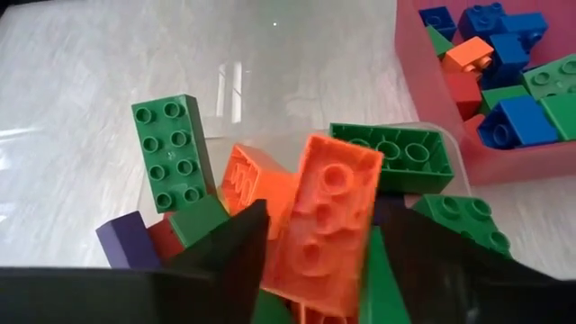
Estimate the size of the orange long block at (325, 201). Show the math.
True span ~ 6.2 cm
Endpoints: (307, 305), (336, 139)
Apparent span = sqrt((336 - 307)**2 + (305 - 139)**2) = 169 px
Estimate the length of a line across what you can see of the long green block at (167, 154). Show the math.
True span ~ 3.0 cm
Endpoints: (144, 160), (205, 145)
Apparent span = sqrt((205 - 144)**2 + (160 - 145)**2) = 63 px
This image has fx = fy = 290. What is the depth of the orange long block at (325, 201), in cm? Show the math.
Distance from the camera = focal length * true span / apparent span = 290 * 6.2 / 169 = 10.6 cm
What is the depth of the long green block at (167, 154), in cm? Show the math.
Distance from the camera = focal length * true span / apparent span = 290 * 3.0 / 63 = 13.8 cm
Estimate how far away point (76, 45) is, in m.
0.354
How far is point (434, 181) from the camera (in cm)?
15.1
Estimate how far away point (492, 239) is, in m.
0.123
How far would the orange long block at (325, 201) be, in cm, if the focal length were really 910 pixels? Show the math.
Distance from the camera = focal length * true span / apparent span = 910 * 6.2 / 169 = 33.4 cm
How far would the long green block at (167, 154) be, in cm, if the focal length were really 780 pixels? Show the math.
Distance from the camera = focal length * true span / apparent span = 780 * 3.0 / 63 = 37.1 cm
